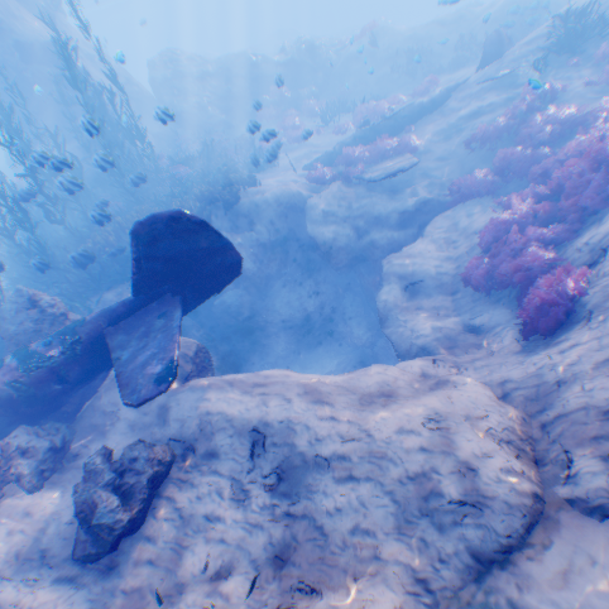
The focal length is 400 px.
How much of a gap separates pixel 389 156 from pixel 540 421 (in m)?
13.9

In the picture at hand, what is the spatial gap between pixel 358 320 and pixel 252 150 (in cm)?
1332

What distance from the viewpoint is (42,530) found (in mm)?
6109

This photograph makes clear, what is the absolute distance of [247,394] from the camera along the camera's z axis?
6.95 meters

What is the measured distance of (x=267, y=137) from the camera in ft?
41.3

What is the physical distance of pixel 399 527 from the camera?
15.2 feet

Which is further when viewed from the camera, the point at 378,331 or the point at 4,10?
the point at 4,10

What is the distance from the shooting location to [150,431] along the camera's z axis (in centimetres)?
718

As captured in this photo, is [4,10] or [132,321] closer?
[132,321]

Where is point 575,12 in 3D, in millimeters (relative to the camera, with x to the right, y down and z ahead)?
(10834, -11559, 16613)

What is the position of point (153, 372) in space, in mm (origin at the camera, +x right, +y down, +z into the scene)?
(-2285, 1055, 6229)

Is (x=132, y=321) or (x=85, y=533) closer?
(x=85, y=533)

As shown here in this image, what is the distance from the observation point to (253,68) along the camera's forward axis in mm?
28691

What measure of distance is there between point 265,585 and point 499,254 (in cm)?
827

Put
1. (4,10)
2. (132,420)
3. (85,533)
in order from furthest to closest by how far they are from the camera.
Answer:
(4,10) → (132,420) → (85,533)

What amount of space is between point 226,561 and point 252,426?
6.22 ft

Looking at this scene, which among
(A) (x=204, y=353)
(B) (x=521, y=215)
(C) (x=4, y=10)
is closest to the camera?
(A) (x=204, y=353)

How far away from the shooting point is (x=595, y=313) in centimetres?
629

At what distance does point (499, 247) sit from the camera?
9.85m

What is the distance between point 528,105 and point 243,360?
1374 centimetres

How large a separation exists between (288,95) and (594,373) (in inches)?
1052

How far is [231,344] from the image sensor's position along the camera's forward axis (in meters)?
16.5

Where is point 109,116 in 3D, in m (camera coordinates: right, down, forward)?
(-9.47, -9.04, 21.28)
